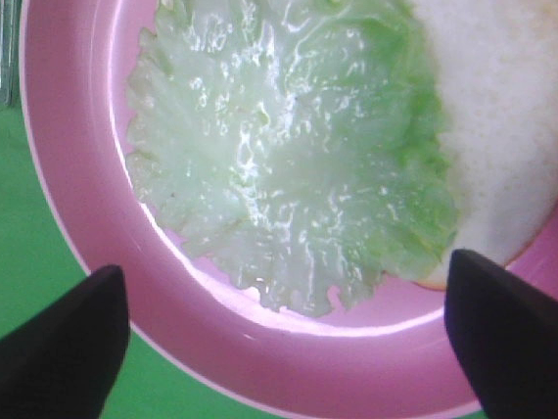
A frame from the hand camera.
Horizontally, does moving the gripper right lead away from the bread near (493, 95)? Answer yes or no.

no

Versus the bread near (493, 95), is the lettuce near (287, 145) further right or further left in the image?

left

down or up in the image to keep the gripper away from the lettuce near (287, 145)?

down

